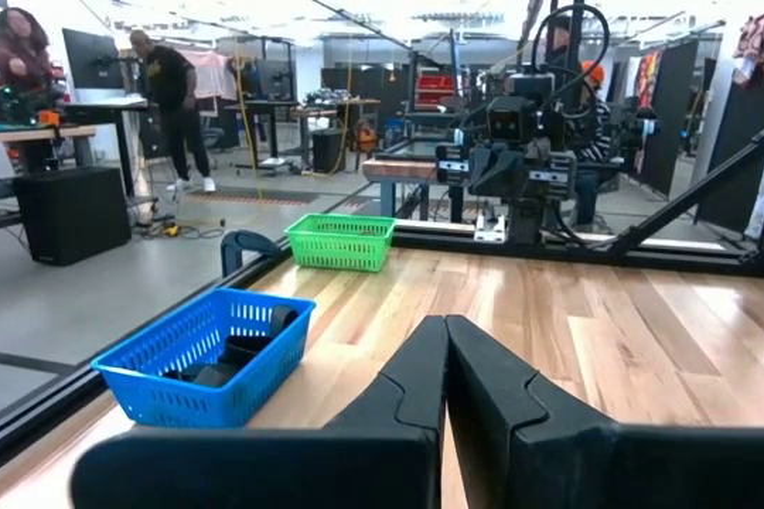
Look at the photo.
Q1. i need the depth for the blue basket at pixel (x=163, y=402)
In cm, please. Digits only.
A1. 31.6

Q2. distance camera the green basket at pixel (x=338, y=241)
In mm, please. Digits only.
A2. 641

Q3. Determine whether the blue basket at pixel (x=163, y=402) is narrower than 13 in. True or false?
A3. True.

